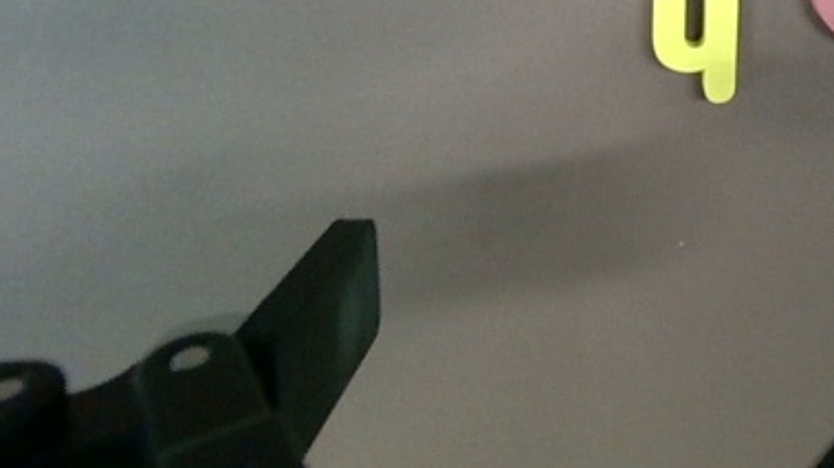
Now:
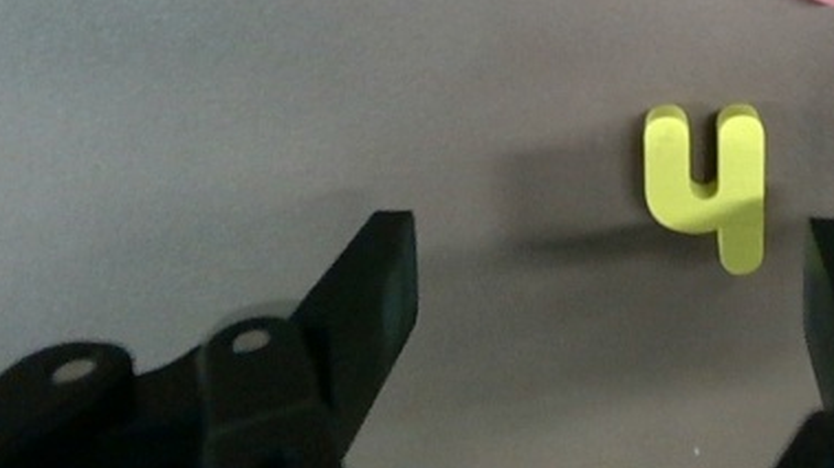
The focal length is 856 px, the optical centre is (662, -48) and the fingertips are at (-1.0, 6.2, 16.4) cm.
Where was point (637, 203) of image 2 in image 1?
[646, 50]
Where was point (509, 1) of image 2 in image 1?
out of view
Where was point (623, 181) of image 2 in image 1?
[637, 35]
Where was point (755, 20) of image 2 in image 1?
out of view
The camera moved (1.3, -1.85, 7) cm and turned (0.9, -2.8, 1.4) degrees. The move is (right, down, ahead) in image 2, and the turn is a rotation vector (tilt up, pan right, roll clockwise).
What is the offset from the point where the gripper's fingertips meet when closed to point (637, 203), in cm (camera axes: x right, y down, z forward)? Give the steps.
Same point in image 1: (646, 50)
Lens distortion: small
Corrected for the turn = (646, 50) rotated by (-0.9, 2.8, -1.4) degrees = (690, 64)
Disparity in y = 64 - 203 = -139 px
Pixels from centre = 64 - (-48) = 112 px
Depth = (focal length · move down - pixels from centre · move ahead) / disparity = (856 · (-1.85) - 112 · 7) / (-139) = (-1583.6 - 784) / (-139) = -2367.6 / (-139) = 17.0 cm
Right of the camera = (x - centre x) · depth / focal length = (637 - 662) · 17.0 / 856 = -0.5 cm
Down from the camera = (y - centre y) · depth / focal length = (203 - (-48)) · 17.0 / 856 = 5.0 cm
From the fingertips = (right, down, depth) - fingertips = (-0.5, 5.0, 17.0) - (-1.0, 6.2, 16.4) = (0.5, -1.2, 0.6) cm
Would the fingertips close on that exact spot? maybe
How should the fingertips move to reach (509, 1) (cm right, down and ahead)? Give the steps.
Same point in image 1: out of view, so can't triangulate
Depth by eye ≈ 16.5 cm
Right of the camera = (x - centre x) · depth / focal length = (509 - 662) · 16.5 / 856 = -2.9 cm
Down from the camera = (y - centre y) · depth / focal length = (1 - (-48)) · 16.5 / 856 = 0.9 cm
From the fingertips = (right, down, depth) - fingertips = (-2.9, 0.9, 16.5) - (-1.0, 6.2, 16.4) = (-1.9, -5.3, 0.1) cm
Would the fingertips close on that exact spot? no
